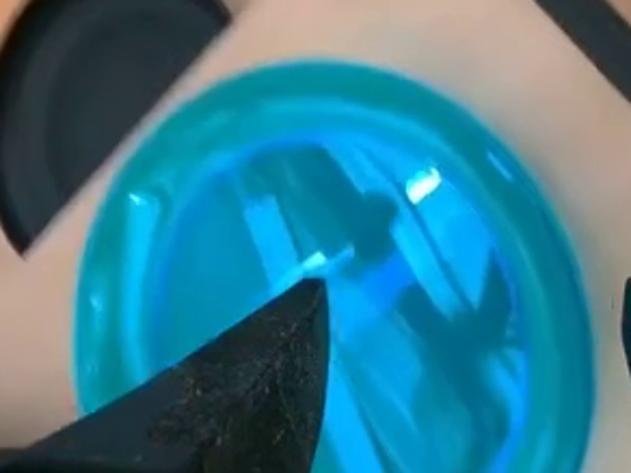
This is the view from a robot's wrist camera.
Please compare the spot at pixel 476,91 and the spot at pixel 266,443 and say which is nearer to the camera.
spot at pixel 266,443
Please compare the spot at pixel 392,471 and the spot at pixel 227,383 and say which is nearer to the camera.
spot at pixel 227,383
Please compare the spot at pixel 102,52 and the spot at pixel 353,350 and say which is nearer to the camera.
spot at pixel 353,350
